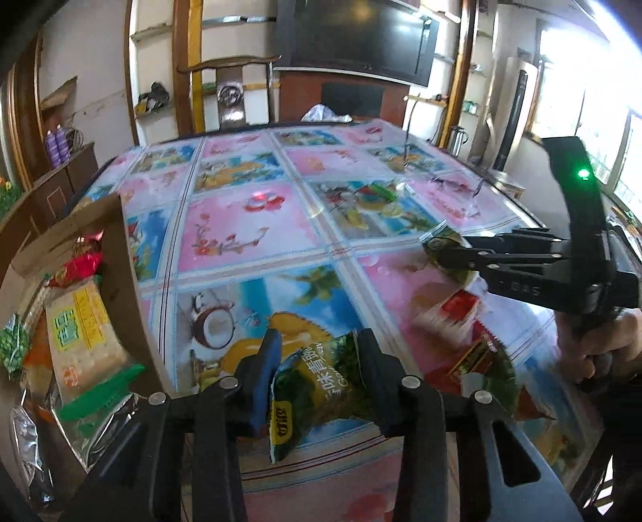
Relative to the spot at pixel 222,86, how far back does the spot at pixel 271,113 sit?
16.7cm

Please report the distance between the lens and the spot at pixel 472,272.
18.5cm

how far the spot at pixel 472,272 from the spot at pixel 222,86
114.5cm

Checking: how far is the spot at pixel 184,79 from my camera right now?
89.9cm

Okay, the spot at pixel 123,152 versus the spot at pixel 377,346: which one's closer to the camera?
The spot at pixel 377,346

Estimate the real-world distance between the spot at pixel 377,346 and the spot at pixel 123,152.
65.8cm

